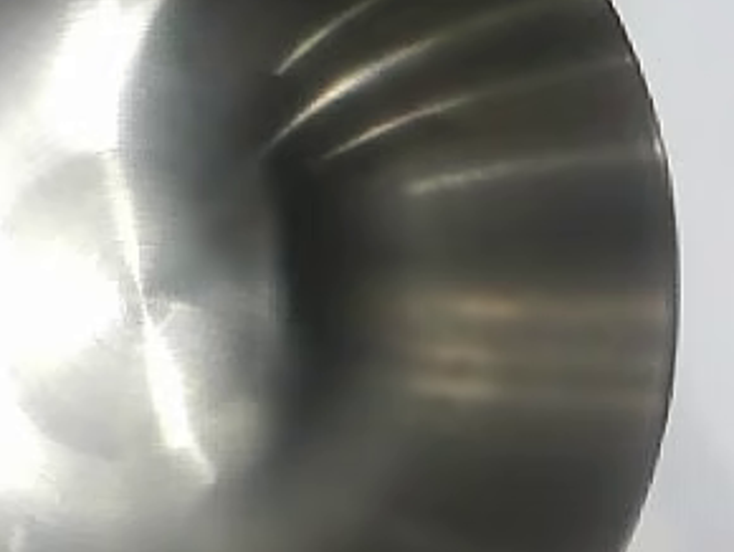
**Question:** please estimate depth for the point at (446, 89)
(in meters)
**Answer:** 0.330 meters

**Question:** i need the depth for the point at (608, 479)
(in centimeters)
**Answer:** 31.7 centimeters

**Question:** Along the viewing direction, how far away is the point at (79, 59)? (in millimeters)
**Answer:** 322 millimeters

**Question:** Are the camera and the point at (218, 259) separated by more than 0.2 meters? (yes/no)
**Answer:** Yes

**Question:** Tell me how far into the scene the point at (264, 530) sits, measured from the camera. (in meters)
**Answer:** 0.349 meters

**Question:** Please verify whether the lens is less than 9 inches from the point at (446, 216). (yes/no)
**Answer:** No

